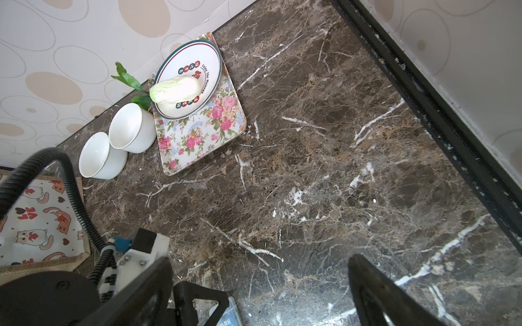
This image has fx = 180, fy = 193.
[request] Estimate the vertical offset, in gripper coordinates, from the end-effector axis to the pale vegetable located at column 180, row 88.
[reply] 4.3 cm up
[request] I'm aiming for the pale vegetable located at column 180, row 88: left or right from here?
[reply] Left!
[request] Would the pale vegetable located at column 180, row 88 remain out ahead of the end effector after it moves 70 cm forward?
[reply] No
